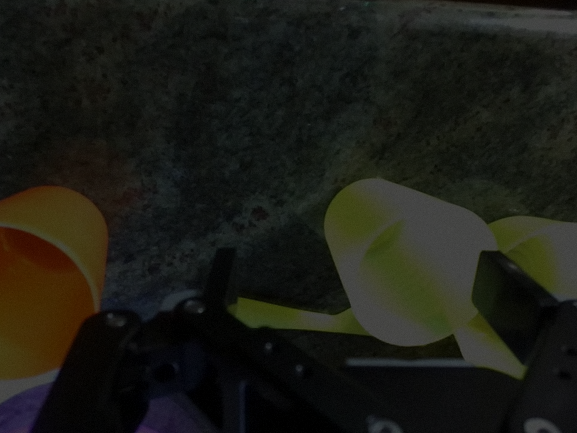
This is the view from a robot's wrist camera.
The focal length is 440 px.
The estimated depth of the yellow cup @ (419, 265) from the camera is 26.5 cm.
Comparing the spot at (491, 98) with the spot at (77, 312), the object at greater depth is the spot at (491, 98).
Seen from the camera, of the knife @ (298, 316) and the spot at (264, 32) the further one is the knife @ (298, 316).
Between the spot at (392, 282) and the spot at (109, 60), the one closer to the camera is the spot at (109, 60).
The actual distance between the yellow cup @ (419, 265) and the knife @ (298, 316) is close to 9.2 cm.
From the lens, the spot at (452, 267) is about 24.3 cm away.
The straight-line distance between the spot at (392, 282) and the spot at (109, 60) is 20.2 cm.
